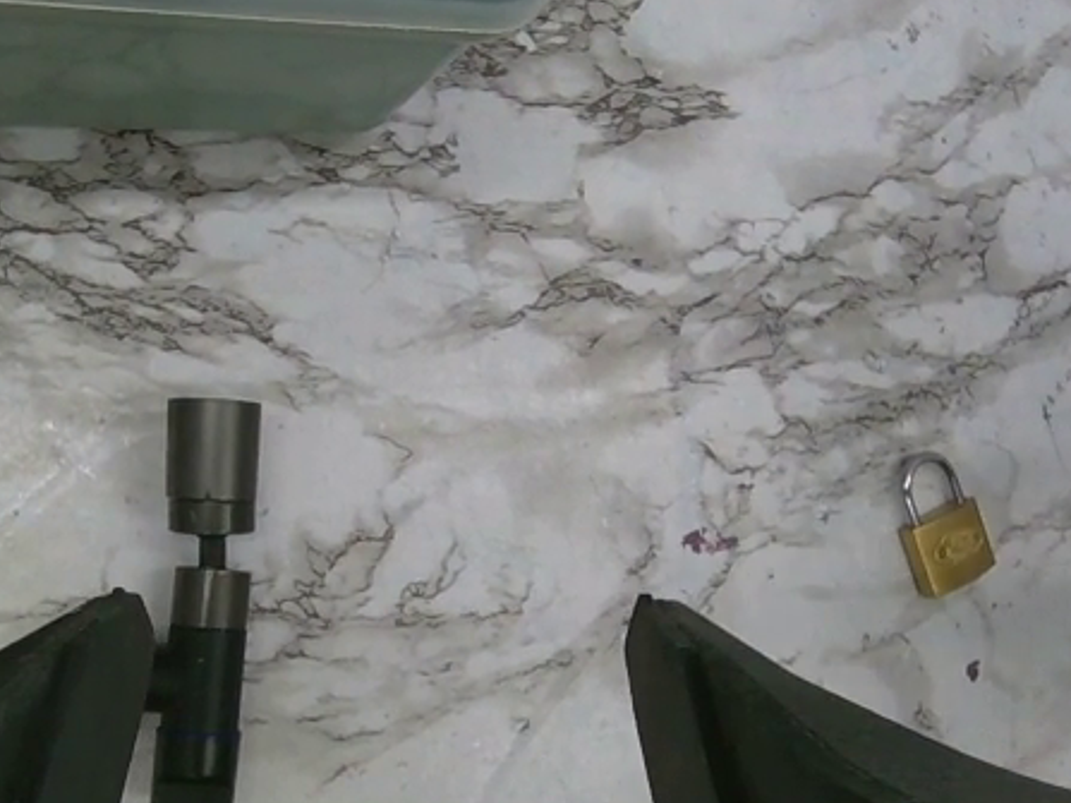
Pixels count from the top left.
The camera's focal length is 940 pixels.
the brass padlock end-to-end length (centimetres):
5.7
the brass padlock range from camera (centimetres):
38.8
